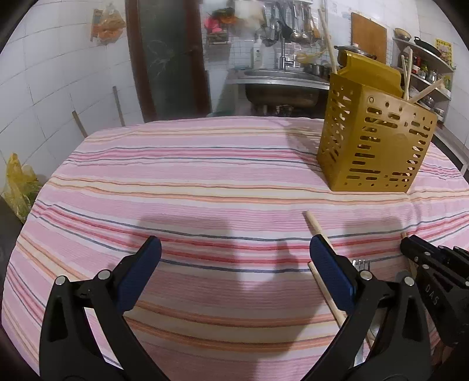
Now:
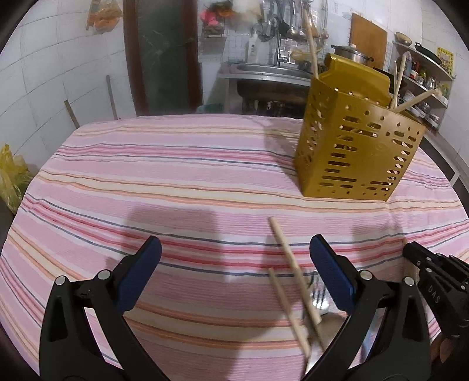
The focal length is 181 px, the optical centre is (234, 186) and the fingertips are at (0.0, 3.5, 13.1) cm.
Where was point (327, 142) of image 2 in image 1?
[353, 135]
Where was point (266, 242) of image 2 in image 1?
[298, 237]
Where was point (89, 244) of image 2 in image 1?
[109, 249]
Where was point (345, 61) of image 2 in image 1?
[359, 58]
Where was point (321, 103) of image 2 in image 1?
[344, 97]
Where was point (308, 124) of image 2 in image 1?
[331, 119]
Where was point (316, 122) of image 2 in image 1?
[340, 117]
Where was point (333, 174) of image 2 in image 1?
[359, 167]
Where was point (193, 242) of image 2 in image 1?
[218, 240]
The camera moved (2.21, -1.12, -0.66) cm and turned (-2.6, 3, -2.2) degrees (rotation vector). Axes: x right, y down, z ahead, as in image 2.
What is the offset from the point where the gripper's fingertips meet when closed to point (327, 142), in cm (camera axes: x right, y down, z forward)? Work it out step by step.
Same point in image 1: (353, 135)
Lens distortion: too large to triangulate
Depth by eye ≈ 15.6 cm
Right of the camera ≈ 9.1 cm
Down from the camera ≈ -4.2 cm
From the fingertips = (right, down, depth) - fingertips = (9.1, -4.2, 15.6) - (0.0, 3.5, 13.1) = (9.1, -7.7, 2.5) cm
Between the fingers? no
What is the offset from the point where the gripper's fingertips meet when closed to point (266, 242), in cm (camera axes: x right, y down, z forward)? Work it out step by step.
Same point in image 1: (298, 237)
Lens distortion: too large to triangulate
Depth by eye ≈ 16.4 cm
Right of the camera ≈ 3.0 cm
Down from the camera ≈ 5.3 cm
From the fingertips = (right, down, depth) - fingertips = (3.0, 5.3, 16.4) - (0.0, 3.5, 13.1) = (3.0, 1.8, 3.3) cm
Between the fingers? no
